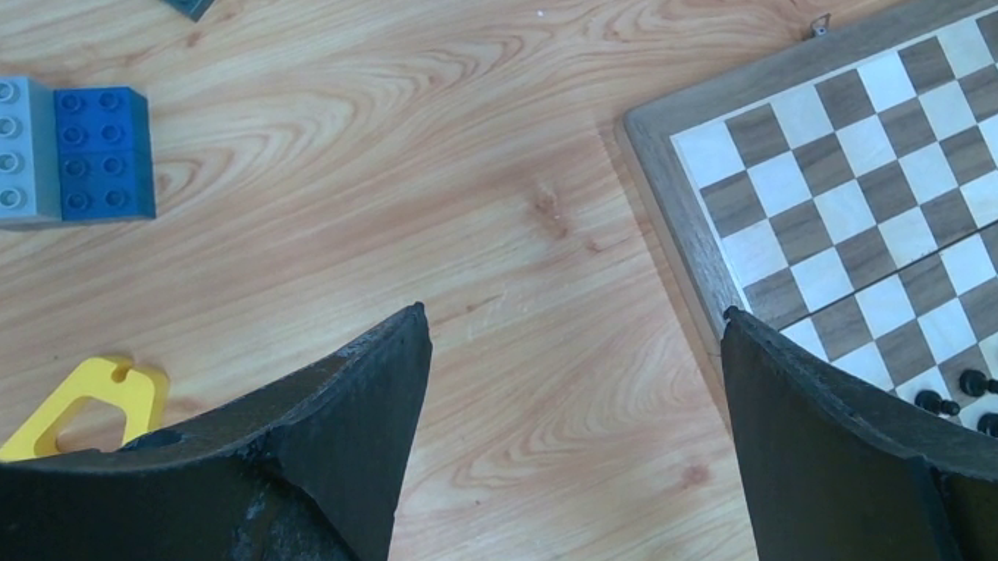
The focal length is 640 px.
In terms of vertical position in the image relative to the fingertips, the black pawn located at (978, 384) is further down.
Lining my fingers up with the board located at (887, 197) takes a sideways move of 180 mm right.
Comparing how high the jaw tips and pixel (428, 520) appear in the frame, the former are higher.
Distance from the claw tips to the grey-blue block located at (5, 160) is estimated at 291 mm.
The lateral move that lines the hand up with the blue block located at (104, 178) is 228 mm left.
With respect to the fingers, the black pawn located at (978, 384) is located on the right.
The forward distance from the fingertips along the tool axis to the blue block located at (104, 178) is 134 mm.
